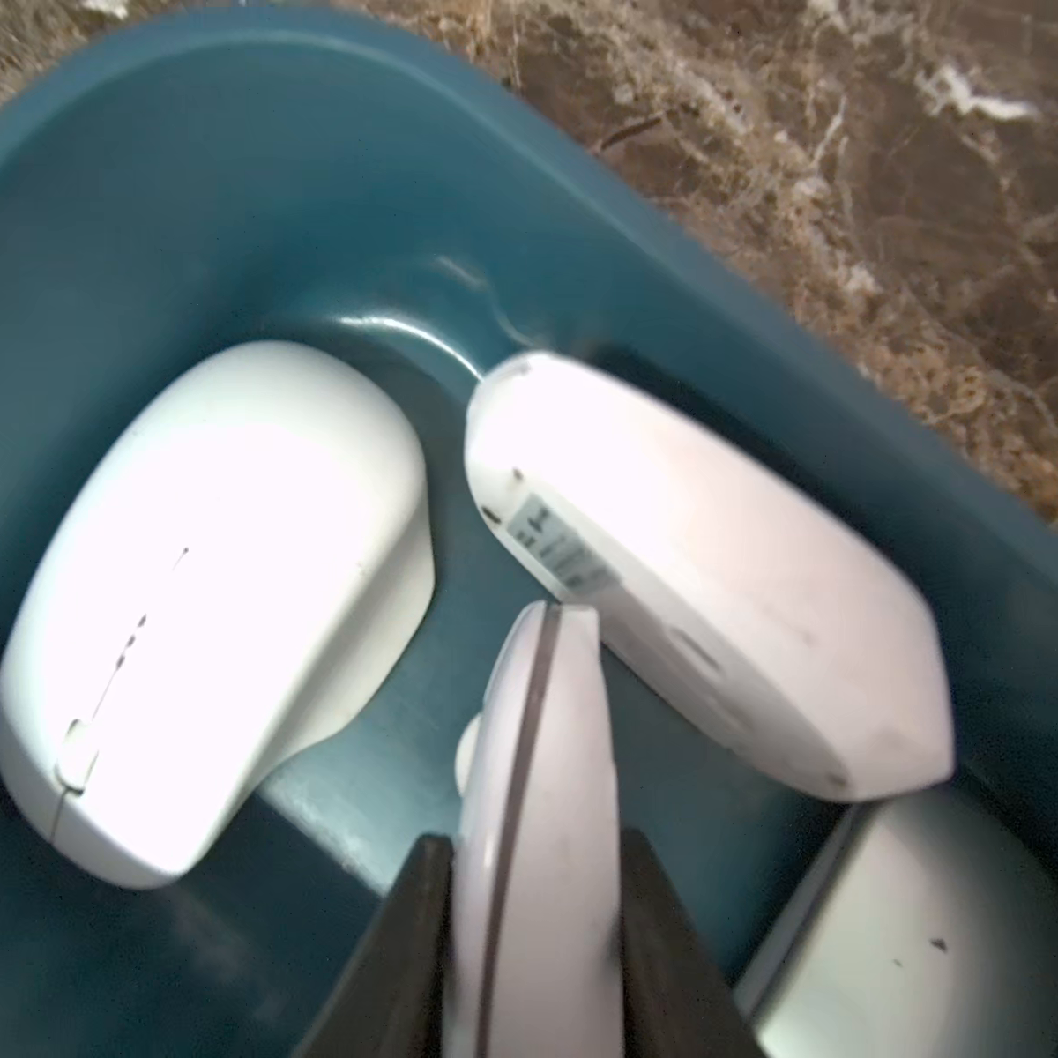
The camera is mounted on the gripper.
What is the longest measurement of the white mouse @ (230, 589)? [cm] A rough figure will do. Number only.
11
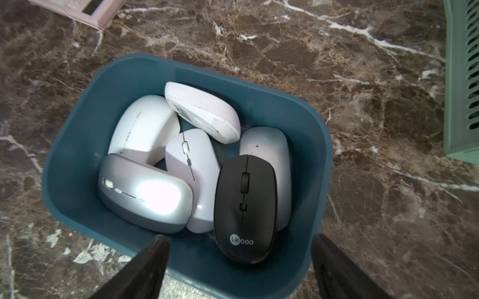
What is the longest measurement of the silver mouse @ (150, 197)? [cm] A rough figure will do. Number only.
11
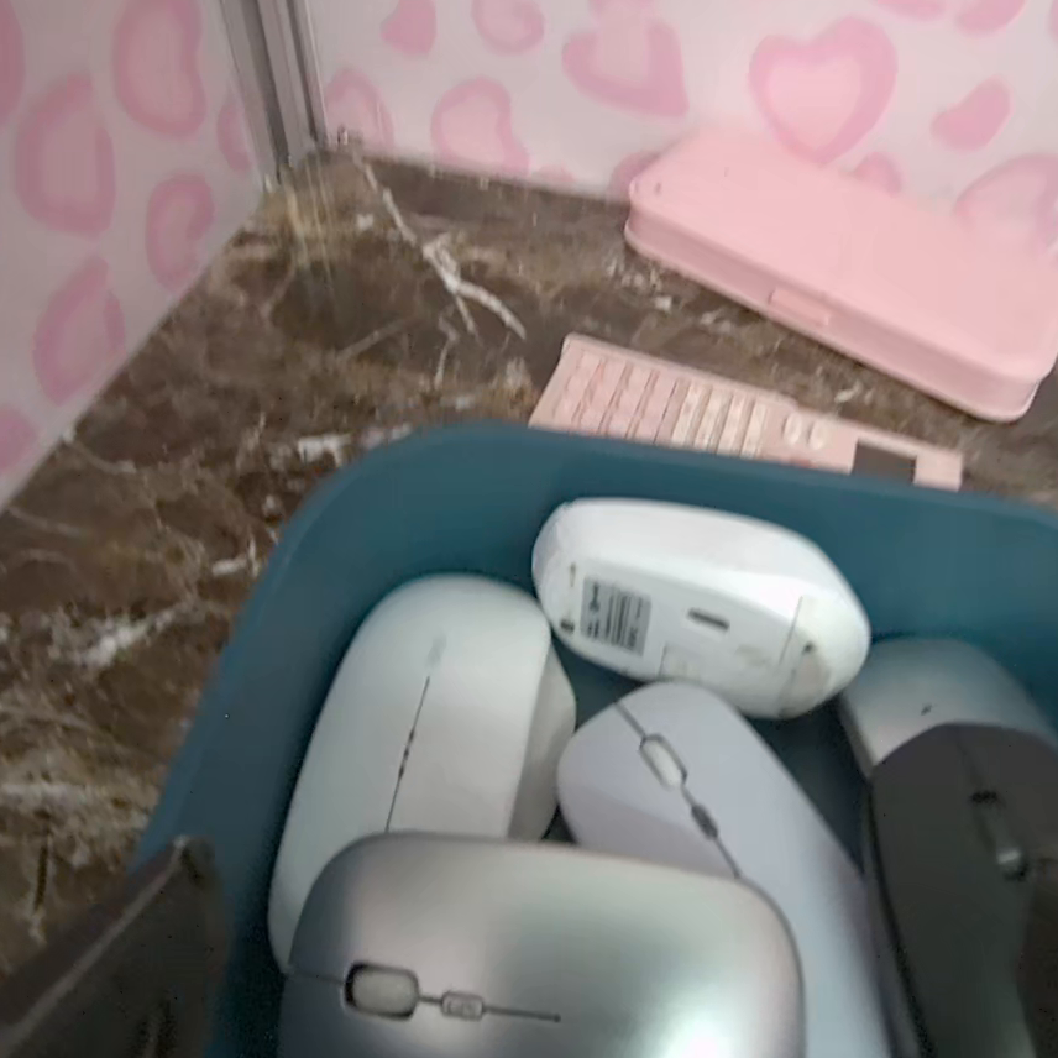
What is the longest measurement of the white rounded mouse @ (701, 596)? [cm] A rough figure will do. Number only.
10
